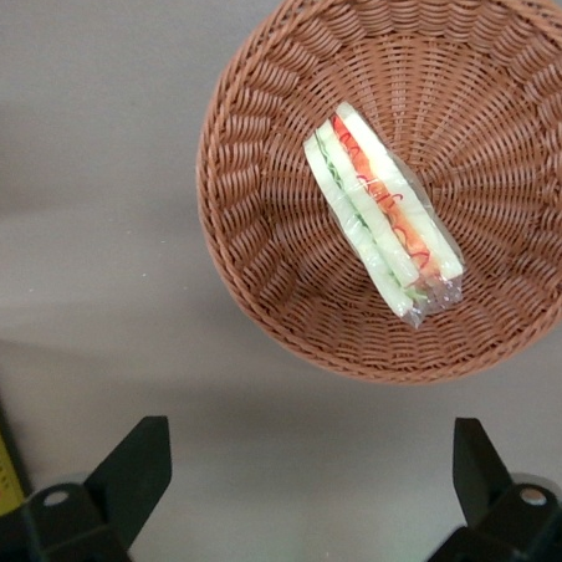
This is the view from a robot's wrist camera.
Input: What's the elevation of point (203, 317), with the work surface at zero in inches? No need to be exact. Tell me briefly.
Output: It's 0 inches up.
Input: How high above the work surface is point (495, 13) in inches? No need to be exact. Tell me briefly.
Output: Its height is 2 inches.
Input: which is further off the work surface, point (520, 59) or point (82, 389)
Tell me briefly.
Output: Point (520, 59) is higher.
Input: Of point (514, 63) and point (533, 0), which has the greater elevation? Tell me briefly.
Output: Point (533, 0) is higher.
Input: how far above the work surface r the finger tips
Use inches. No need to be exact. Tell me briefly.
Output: I'd estimate 10 inches.
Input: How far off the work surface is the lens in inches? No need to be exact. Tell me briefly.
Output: The camera is at 15 inches.
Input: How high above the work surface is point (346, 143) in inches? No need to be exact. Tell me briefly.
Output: It's 2 inches up.
